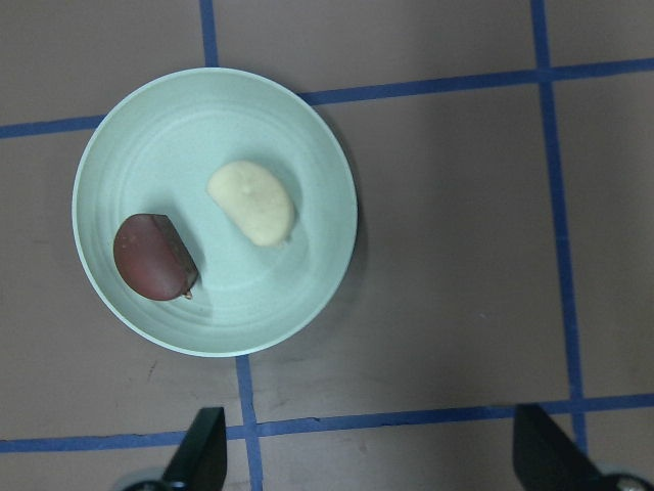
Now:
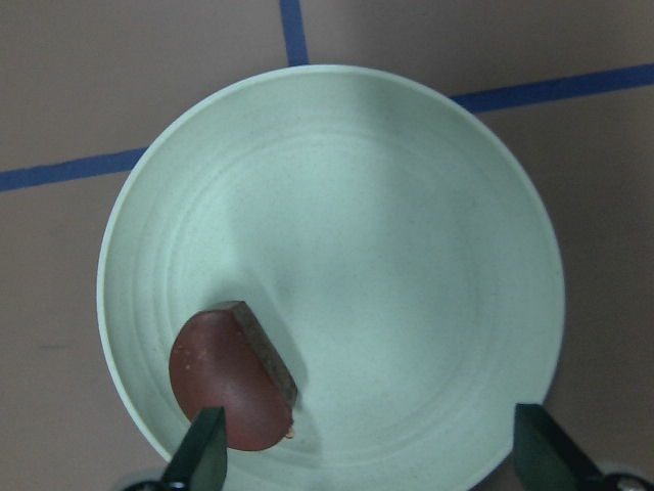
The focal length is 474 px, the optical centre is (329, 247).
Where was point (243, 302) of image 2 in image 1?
[165, 215]
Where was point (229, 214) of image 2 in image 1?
[161, 159]
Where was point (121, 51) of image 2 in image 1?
[97, 49]
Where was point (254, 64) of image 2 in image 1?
[183, 64]
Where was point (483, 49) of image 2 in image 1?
[329, 63]
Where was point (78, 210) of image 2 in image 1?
[63, 152]
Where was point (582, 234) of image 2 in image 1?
[385, 186]
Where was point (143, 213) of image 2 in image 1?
[104, 154]
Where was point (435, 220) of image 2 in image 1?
[291, 171]
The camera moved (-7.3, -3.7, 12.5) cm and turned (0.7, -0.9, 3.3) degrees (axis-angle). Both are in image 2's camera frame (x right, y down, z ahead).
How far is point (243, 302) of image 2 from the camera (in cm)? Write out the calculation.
Same point in image 1: (165, 215)
Lens distortion: small
Without the rotation = (165, 215) rotated by (-0.7, 0.9, -3.3) degrees = (172, 230)
Parallax in y = 230 - 302 = -72 px
Pixels from centre = 230 - 247 = -17 px
Depth = (focal length * move down - pixels from centre * move ahead) / parallax = (474 * (-3.7) - (-17) * 12.5) / (-72) = (-1753.8 - (-212.5)) / (-72) = -1541.3 / (-72) = 21.4 cm
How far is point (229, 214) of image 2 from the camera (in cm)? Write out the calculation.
Same point in image 1: (161, 159)
Lens distortion: small
Without the rotation = (161, 159) rotated by (-0.7, 0.9, -3.3) degrees = (165, 175)
Parallax in x = 165 - 229 = -64 px
Pixels from centre = 165 - 329 = -164 px
Depth = (focal length * move right - pixels from centre * move ahead) / parallax = (474 * (-7.3) - (-164) * 12.5) / (-64) = (-3460.2 - (-2050)) / (-64) = -1410.2 / (-64) = 22.0 cm
